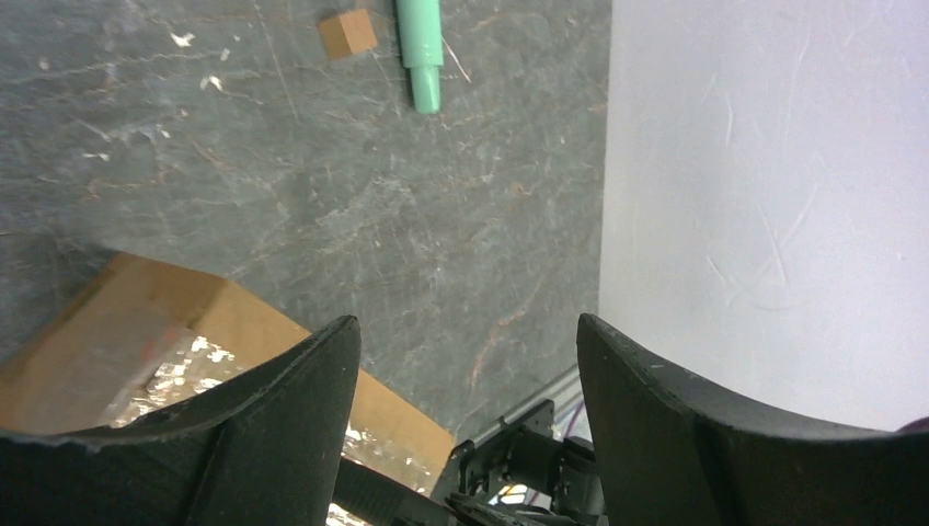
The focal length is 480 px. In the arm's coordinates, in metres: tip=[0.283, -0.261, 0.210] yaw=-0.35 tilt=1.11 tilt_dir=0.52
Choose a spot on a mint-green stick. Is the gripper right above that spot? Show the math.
Mint-green stick: at (417, 57)
Where the gripper would land: (187, 270)
Offset right in the picture: about 0.165 m
Offset up in the picture: about 0.150 m
Picture right, in the arm's axes = (cos(yaw), sin(yaw)) = (cos(-0.35), sin(-0.35)) = (0.939, -0.343)
Picture up, in the arm's axes = (-sin(yaw), cos(yaw)) = (0.343, 0.939)
Move = offset right * picture right + offset up * picture up = 0.165 * (0.939, -0.343) + 0.150 * (0.343, 0.939) = (0.206, 0.084) m
Goal = tip + move = (0.283, -0.261) + (0.206, 0.084) = (0.489, -0.177) m
Distance to move = sqrt(0.206^2 + 0.084^2) = 0.222 m
Lined up (within 0.02 m)? 0.222 >= 0.02, so no
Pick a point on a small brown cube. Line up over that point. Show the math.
Small brown cube: at (346, 30)
Where the gripper would land: (187, 270)
Offset right in the picture: about 0.095 m
Offset up in the picture: about 0.150 m
Picture right, in the arm's axes = (cos(yaw), sin(yaw)) = (cos(-0.35), sin(-0.35)) = (0.939, -0.343)
Picture up, in the arm's axes = (-sin(yaw), cos(yaw)) = (0.343, 0.939)
Move = offset right * picture right + offset up * picture up = 0.095 * (0.939, -0.343) + 0.150 * (0.343, 0.939) = (0.141, 0.108) m
Goal = tip + move = (0.283, -0.261) + (0.141, 0.108) = (0.424, -0.153) m
Distance to move = sqrt(0.141^2 + 0.108^2) = 0.178 m
Lined up before the move (within 0.02 m)? 0.178 >= 0.02, so no
